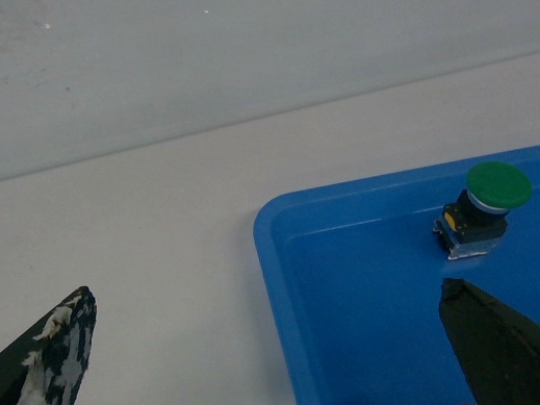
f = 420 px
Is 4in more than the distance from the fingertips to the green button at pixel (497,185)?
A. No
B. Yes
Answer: A
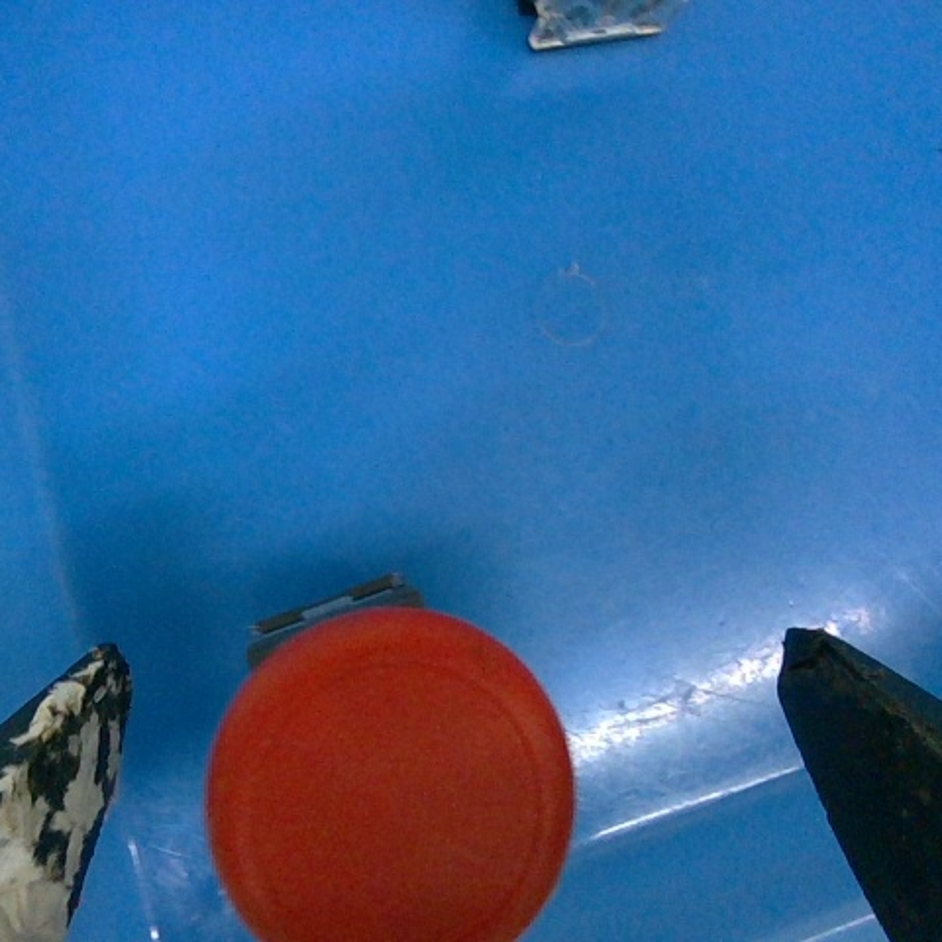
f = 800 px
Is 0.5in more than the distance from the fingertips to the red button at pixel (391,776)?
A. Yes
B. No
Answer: B
